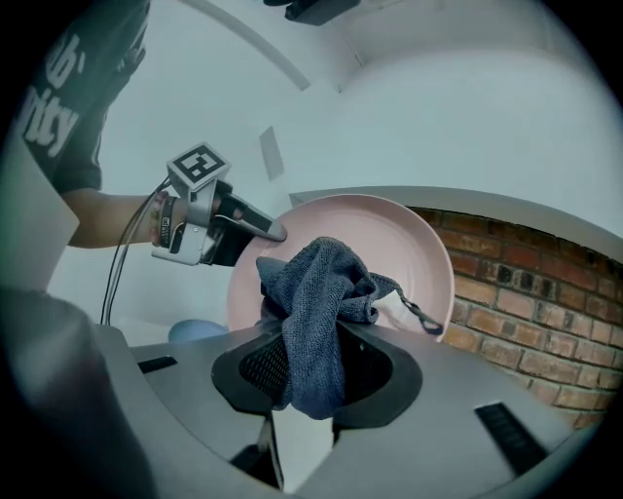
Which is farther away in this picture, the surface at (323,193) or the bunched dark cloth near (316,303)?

the surface at (323,193)

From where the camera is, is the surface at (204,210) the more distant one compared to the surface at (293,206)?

nope

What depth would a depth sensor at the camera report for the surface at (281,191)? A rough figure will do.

Roughly 63 cm from the viewpoint.

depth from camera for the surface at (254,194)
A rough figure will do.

Maybe 64 cm.

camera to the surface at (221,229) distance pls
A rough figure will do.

19 cm.

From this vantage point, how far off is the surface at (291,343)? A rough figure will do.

Somewhere near 8 cm.

